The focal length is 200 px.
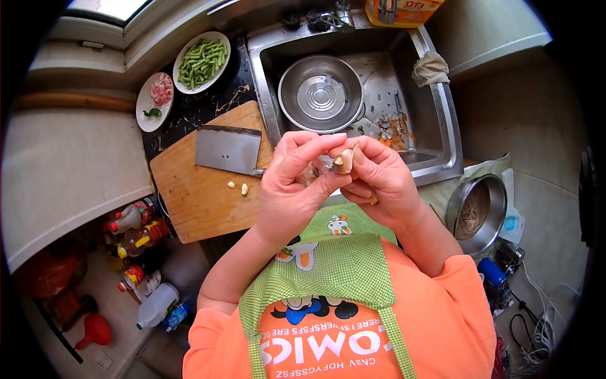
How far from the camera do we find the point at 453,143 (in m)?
0.426

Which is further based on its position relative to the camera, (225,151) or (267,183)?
(225,151)

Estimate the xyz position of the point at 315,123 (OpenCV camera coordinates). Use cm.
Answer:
(5.7, -24.7, 61.8)

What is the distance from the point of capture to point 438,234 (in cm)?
21.4

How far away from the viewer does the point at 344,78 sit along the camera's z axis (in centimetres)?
56.4

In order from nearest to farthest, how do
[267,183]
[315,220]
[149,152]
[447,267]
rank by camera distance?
[267,183]
[447,267]
[315,220]
[149,152]

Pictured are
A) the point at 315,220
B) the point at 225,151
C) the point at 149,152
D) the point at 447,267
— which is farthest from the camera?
the point at 149,152

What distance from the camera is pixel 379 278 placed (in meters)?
0.210

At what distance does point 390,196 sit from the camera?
17.5 centimetres

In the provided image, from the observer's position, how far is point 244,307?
0.721 feet

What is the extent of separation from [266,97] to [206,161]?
0.768ft

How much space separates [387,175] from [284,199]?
0.328 ft

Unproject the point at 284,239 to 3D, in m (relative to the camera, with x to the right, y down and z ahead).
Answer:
(-0.014, 0.043, 0.201)

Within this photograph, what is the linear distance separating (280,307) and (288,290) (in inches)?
1.86

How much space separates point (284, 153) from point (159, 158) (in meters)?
0.535

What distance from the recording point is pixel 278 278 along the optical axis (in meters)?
0.203

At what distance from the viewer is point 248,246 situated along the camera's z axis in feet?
0.739

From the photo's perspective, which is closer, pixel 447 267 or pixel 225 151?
pixel 447 267

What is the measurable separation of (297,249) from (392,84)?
684 mm

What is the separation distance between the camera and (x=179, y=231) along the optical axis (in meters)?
0.570

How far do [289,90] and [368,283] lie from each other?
0.608m

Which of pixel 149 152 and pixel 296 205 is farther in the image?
pixel 149 152

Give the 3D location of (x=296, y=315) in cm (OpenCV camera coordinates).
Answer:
(-0.2, 13.3, 19.1)
